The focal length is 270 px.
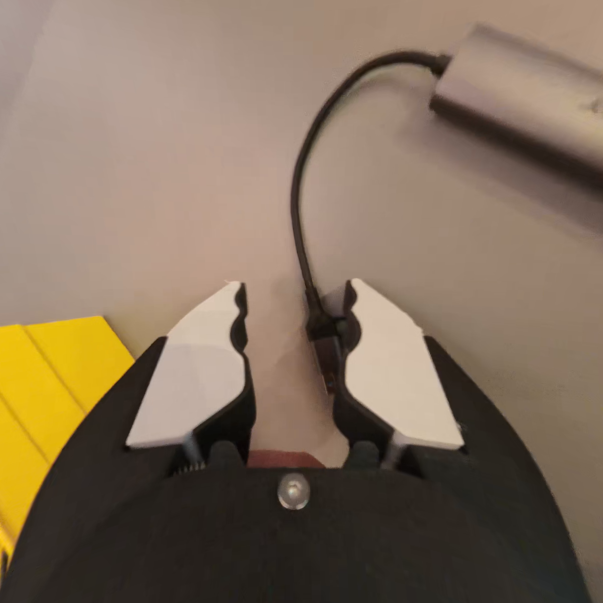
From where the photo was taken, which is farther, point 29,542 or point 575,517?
point 575,517

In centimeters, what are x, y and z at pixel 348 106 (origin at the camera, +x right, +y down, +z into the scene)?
(2.2, -9.4, 13.0)

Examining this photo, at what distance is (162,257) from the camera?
182 millimetres

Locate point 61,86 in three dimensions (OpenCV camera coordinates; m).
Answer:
(-0.165, -0.148, 0.181)

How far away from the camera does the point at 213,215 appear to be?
164 millimetres

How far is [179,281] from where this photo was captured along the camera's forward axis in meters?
0.181

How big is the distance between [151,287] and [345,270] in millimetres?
139

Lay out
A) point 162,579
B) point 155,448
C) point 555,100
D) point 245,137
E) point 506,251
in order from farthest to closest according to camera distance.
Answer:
1. point 245,137
2. point 506,251
3. point 555,100
4. point 155,448
5. point 162,579

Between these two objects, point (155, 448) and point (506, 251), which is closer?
point (155, 448)

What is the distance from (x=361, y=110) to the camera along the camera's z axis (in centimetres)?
12.8

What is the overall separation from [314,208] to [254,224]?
0.037 m

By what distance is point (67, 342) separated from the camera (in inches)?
6.93

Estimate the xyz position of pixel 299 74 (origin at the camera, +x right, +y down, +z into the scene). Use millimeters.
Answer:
(-2, -113, 134)

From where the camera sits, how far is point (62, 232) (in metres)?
0.208

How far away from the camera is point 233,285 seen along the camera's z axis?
0.117 metres

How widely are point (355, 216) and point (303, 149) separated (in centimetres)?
4.2

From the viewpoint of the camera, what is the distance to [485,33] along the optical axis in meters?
0.099

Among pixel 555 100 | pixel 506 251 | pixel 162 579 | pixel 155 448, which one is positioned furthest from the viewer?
pixel 506 251

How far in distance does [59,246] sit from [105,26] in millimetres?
153

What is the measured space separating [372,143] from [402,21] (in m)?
0.047

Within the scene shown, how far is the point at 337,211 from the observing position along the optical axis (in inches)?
5.53

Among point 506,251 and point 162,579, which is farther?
point 506,251

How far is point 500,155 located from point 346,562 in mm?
147
